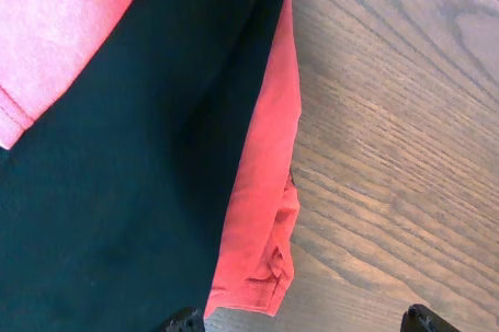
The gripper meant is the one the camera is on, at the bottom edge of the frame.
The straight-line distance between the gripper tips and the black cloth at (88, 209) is 151 millimeters.
